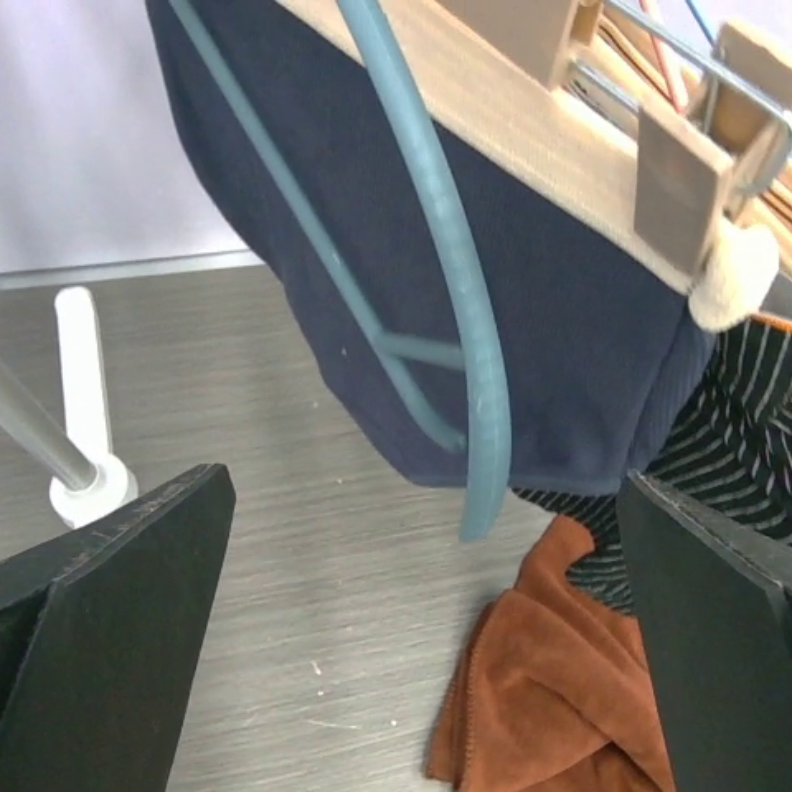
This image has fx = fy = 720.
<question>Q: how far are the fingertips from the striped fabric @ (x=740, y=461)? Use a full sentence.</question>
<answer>Distance from the claw tips to the striped fabric @ (x=740, y=461) is estimated at 0.129 metres.</answer>
